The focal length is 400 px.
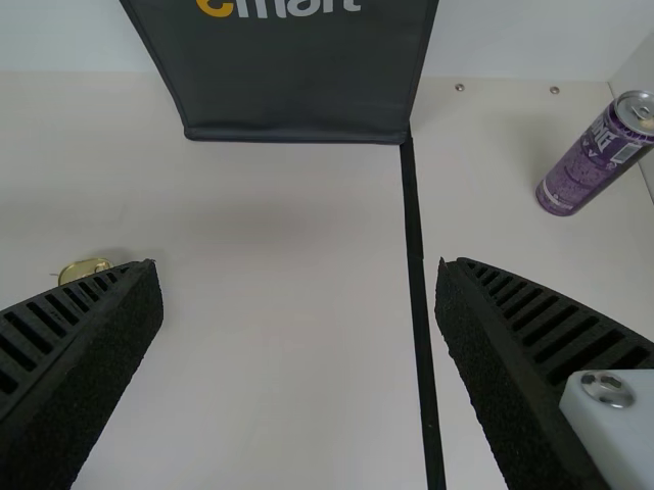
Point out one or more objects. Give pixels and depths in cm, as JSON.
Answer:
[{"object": "purple can", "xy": [593, 158], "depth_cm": 40.4}]

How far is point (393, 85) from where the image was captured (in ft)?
1.51

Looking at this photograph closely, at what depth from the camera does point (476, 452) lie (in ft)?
1.27

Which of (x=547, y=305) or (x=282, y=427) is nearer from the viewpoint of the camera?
(x=547, y=305)

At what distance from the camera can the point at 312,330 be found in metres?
0.44

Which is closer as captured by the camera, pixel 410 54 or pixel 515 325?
pixel 515 325

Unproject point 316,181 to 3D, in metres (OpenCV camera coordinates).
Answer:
(-0.015, -0.081, 0.516)

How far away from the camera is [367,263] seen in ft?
1.54

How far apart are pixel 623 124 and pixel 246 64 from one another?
1.246 ft

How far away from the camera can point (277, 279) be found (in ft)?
1.51

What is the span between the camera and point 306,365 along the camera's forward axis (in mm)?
420

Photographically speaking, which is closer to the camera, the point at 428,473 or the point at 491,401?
the point at 491,401

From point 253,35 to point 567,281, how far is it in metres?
0.44

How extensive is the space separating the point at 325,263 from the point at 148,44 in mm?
301

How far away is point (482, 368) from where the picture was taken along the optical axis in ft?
0.28

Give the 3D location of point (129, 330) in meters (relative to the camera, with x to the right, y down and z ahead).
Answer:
(-0.047, 0.020, 0.095)

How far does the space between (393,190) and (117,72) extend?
1.470 feet

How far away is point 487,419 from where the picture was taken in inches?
3.22
